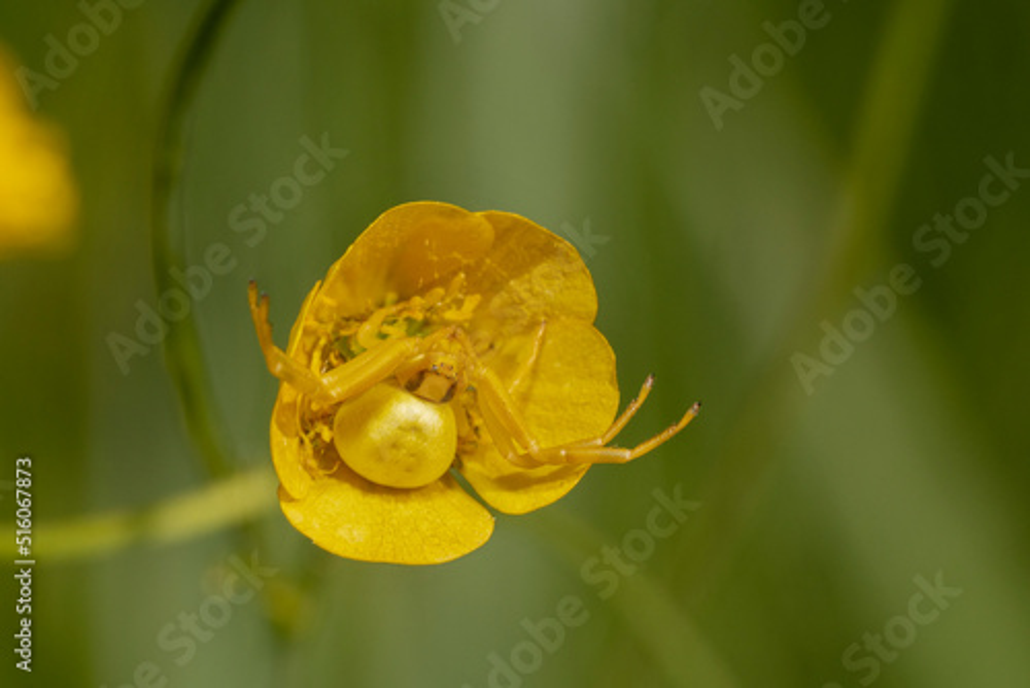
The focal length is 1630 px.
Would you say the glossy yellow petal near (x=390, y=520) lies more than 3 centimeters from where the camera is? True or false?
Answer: true
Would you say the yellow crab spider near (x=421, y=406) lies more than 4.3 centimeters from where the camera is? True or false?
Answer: true
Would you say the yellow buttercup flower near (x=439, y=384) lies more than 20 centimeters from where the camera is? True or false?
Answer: false
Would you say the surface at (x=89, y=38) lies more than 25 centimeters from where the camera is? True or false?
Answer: false
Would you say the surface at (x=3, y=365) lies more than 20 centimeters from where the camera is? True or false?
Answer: false
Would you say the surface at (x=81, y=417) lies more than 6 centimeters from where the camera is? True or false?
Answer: true
